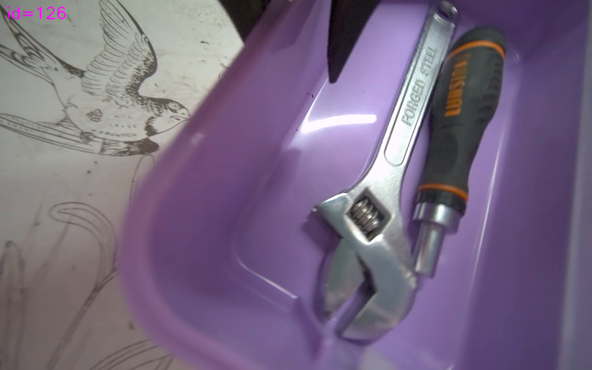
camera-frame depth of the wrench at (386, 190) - 109mm
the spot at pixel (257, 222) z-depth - 112mm
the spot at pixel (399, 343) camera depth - 99mm
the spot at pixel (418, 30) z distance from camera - 159mm
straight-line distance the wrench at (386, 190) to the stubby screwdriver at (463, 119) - 57mm
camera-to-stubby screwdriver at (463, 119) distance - 113mm
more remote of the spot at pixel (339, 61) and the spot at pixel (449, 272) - the spot at pixel (449, 272)
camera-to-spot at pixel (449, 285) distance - 108mm
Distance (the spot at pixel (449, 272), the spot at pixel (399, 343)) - 43mm
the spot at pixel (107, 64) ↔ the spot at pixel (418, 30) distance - 216mm
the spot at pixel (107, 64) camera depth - 129mm
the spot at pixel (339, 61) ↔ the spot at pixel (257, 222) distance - 80mm
